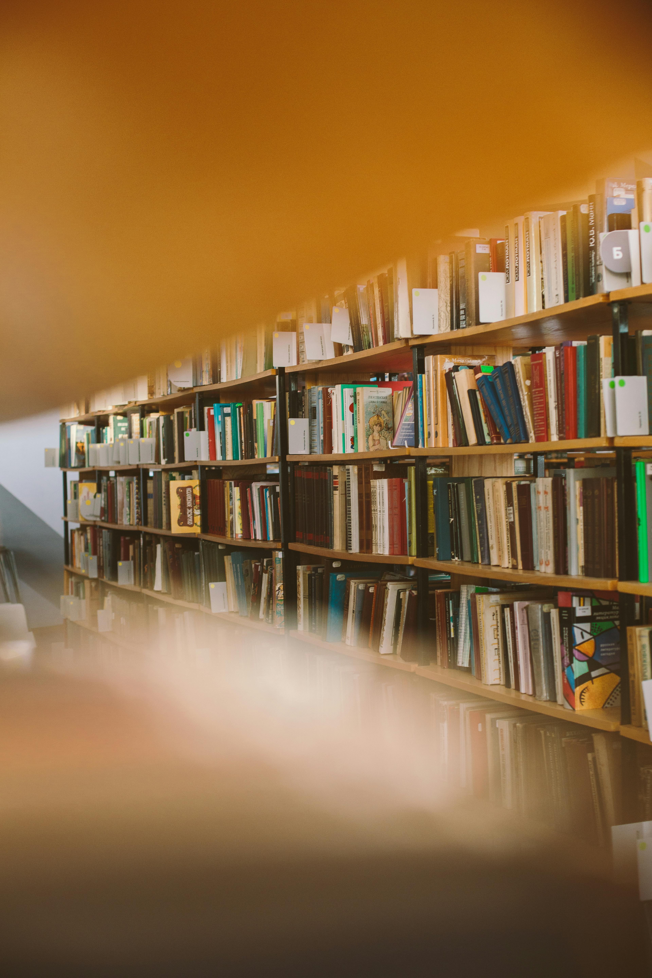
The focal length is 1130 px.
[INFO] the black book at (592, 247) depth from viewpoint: 8 ft.
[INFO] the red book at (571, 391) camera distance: 8 ft.
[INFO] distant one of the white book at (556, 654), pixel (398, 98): The white book at (556, 654).
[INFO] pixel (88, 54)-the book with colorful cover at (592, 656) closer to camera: Pixel (88, 54).
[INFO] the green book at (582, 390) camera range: 8 ft.
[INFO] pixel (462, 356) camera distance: 9 ft.
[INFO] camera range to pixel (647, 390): 7 ft.
